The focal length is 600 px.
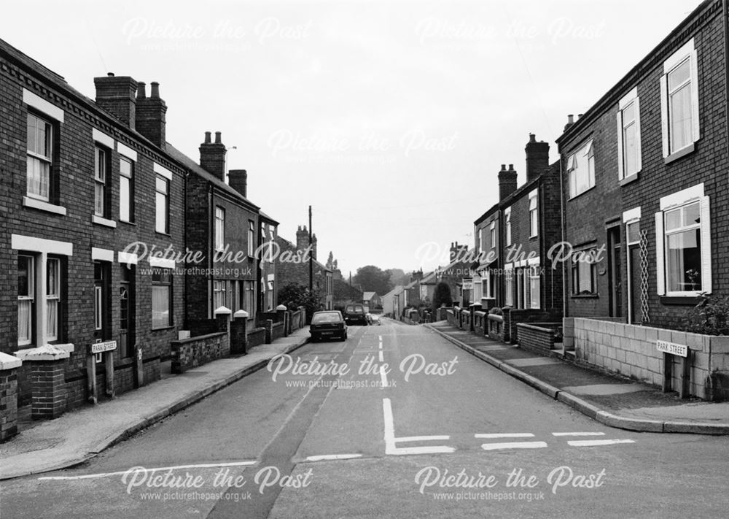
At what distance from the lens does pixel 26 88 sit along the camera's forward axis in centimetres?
1064

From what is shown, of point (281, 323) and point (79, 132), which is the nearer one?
point (79, 132)

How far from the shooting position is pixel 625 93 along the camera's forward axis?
1475 centimetres

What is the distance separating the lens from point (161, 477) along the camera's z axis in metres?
6.56

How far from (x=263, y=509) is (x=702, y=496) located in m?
3.92

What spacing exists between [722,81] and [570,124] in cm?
1331

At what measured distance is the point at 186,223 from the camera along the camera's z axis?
21.8 m

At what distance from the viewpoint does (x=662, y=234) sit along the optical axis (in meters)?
12.9

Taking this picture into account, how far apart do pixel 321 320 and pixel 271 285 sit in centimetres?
822

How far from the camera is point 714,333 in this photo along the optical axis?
9.24 metres

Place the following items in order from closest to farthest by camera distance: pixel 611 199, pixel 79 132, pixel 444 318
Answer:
1. pixel 79 132
2. pixel 611 199
3. pixel 444 318

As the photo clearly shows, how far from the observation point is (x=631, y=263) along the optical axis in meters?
14.7

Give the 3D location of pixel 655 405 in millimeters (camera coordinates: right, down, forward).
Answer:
(4462, 2239, 9188)

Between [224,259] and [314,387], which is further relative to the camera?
[224,259]

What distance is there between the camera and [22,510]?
221 inches

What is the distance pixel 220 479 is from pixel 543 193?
19419 millimetres

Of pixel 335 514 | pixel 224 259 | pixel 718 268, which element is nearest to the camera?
pixel 335 514

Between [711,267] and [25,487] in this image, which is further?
[711,267]

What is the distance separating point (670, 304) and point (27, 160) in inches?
503

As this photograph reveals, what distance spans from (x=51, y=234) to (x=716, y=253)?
12.2 metres

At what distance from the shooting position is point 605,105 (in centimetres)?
1625

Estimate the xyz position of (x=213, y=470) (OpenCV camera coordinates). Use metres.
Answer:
(-1.70, 2.38, 6.75)

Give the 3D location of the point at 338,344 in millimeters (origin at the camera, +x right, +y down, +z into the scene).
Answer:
(-1153, 3768, 26656)
